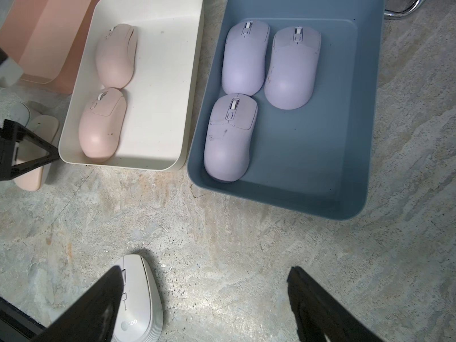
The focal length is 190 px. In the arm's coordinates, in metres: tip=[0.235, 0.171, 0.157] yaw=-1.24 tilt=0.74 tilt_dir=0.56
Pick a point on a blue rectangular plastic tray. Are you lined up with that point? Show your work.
Blue rectangular plastic tray: at (307, 173)
Going straight down, the gripper lands at: (228, 245)
Gap right in the image ≈ 0.100 m
Gap up in the image ≈ 0.082 m
Image right, in the arm's axes = (cos(yaw), sin(yaw)) = (cos(-1.24), sin(-1.24)) = (0.325, -0.946)
Image up, in the arm's axes = (-sin(yaw), cos(yaw)) = (0.946, 0.325)
Move = gap right * image right + gap up * image up = 0.100 * (0.325, -0.946) + 0.082 * (0.946, 0.325) = (0.110, -0.068) m
New position = tip + move = (0.235, 0.171) + (0.110, -0.068) = (0.345, 0.103) m
Length of the move = sqrt(0.110^2 + (-0.068)^2) = 0.129 m
Lined up (within 0.02 m)? 0.129 >= 0.02, so no
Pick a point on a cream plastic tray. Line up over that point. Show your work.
Cream plastic tray: at (166, 22)
Going straight down, the gripper lands at: (228, 245)
Gap right in the image ≈ -0.096 m
Gap up in the image ≈ 0.342 m
Image right, in the arm's axes = (cos(yaw), sin(yaw)) = (cos(-1.24), sin(-1.24)) = (0.325, -0.946)
Image up, in the arm's axes = (-sin(yaw), cos(yaw)) = (0.946, 0.325)
Move = gap right * image right + gap up * image up = -0.096 * (0.325, -0.946) + 0.342 * (0.946, 0.325) = (0.292, 0.202) m
New position = tip + move = (0.235, 0.171) + (0.292, 0.202) = (0.527, 0.373) m
Length of the move = sqrt(0.292^2 + 0.202^2) = 0.355 m
Lined up already (within 0.02 m)? 0.355 >= 0.02, so no
